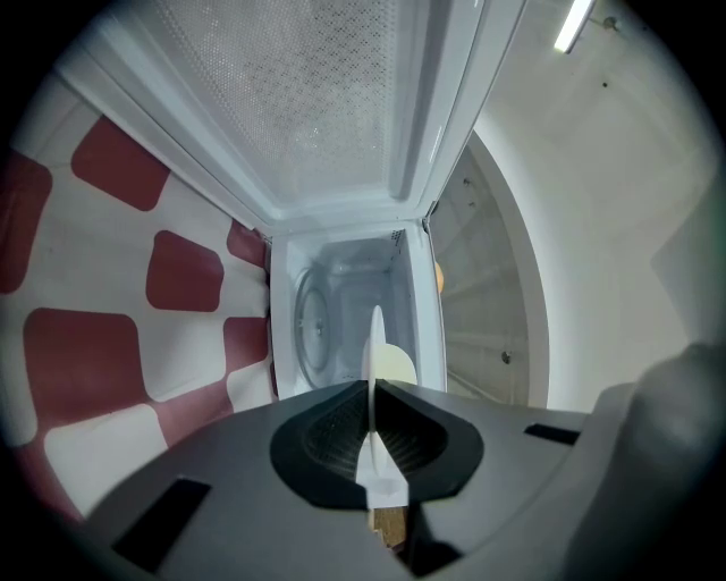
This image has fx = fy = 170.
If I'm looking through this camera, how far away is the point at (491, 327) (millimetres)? About 2842 millimetres
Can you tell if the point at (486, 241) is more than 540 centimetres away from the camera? No
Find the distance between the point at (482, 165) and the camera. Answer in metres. About 1.253 metres
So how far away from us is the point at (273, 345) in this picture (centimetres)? About 22.1 centimetres
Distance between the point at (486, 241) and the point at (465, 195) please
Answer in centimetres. About 110.4 centimetres
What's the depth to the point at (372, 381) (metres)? About 0.102 metres
